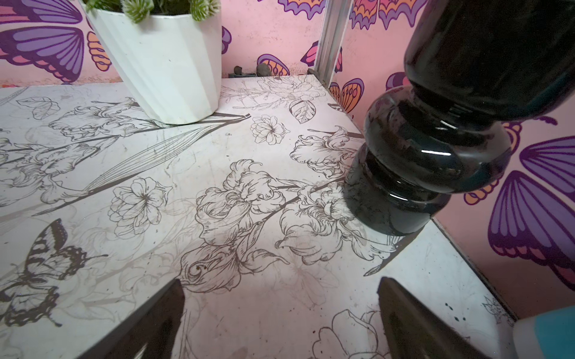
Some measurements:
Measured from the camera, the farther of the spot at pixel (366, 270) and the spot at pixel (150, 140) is the spot at pixel (150, 140).
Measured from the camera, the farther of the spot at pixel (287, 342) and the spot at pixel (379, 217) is the spot at pixel (379, 217).
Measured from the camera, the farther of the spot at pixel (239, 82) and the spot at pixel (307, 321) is the spot at pixel (239, 82).
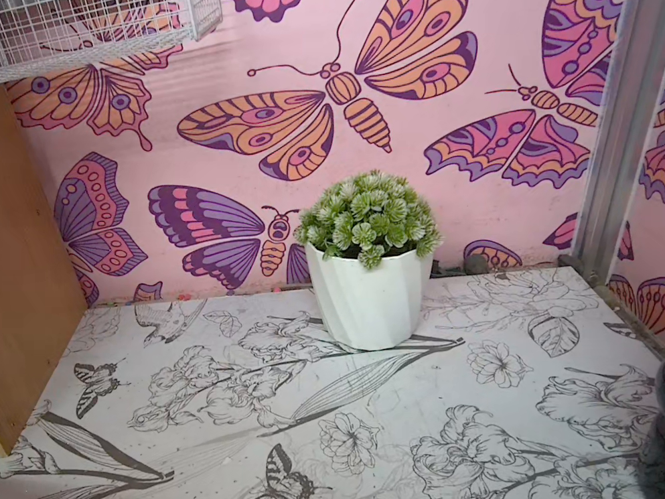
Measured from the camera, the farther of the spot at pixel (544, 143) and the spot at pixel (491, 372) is the spot at pixel (544, 143).
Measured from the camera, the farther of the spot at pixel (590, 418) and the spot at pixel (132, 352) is the spot at pixel (132, 352).
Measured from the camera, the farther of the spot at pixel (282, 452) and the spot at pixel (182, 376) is the spot at pixel (182, 376).
